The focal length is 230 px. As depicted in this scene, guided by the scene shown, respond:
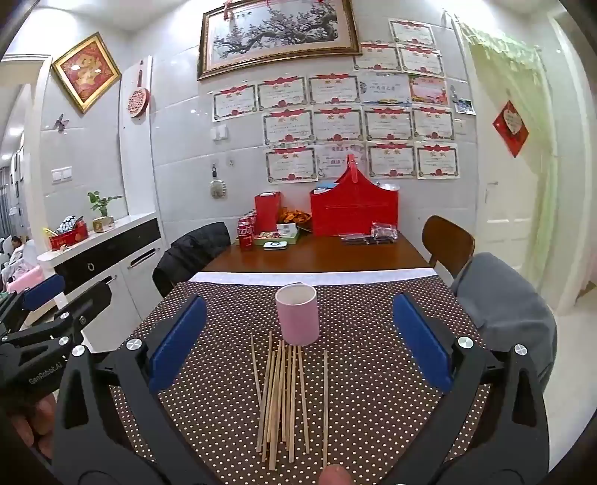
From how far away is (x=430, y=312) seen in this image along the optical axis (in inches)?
18.13

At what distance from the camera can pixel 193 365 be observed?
14.52 inches

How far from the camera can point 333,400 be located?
0.292m

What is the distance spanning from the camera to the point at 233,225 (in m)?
1.335

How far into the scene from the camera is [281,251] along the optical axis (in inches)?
37.01

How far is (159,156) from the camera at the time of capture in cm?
127.2

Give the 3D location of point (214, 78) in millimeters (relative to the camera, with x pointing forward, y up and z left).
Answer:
(1084, 898, 505)

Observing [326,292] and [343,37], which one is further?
[343,37]

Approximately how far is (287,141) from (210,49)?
32.14 inches

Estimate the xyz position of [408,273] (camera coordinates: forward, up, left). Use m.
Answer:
(0.646, -0.133, -0.334)

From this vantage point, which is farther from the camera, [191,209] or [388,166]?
[191,209]

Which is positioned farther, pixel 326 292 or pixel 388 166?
pixel 388 166

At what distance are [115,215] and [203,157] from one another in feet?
2.689

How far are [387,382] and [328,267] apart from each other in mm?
481

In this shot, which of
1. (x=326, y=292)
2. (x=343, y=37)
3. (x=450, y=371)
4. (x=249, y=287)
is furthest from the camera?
(x=343, y=37)

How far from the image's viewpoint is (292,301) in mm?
455

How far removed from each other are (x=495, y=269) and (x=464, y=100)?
1059mm

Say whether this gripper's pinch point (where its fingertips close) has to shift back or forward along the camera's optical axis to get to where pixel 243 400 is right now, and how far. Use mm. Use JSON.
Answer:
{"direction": "forward", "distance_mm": 169}

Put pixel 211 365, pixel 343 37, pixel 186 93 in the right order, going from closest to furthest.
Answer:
1. pixel 211 365
2. pixel 343 37
3. pixel 186 93

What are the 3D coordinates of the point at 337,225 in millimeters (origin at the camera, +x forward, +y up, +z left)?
(1047, 23, -172)

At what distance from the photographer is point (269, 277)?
2.361 feet

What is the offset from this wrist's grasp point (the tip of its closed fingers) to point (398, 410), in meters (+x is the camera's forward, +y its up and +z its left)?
(0.117, -0.239, -0.149)

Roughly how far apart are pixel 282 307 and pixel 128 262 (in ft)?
3.950

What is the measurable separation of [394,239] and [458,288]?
38.4cm

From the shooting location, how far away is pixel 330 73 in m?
1.008

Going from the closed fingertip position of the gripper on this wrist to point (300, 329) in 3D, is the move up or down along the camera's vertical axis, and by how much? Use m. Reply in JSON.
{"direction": "down", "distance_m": 0.154}

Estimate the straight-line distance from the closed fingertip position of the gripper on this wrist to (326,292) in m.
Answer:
0.504
